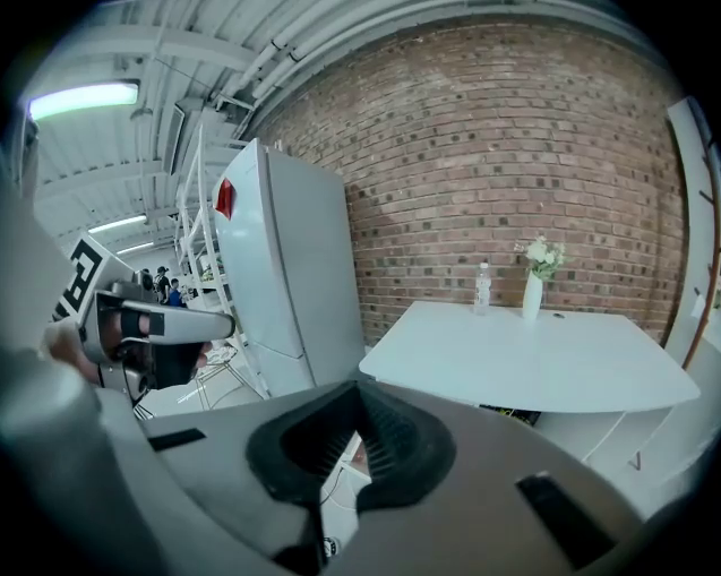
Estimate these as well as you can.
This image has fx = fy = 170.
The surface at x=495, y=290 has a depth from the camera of 0.702 m.
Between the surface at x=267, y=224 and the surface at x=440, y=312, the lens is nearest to the surface at x=267, y=224.
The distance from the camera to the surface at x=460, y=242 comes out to 0.736 m.
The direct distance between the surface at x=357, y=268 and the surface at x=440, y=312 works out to 0.564 m.
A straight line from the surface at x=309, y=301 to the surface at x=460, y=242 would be 0.737 m long.
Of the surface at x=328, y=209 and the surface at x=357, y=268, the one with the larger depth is the surface at x=357, y=268.
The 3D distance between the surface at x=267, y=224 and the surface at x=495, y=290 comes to 0.998 m.
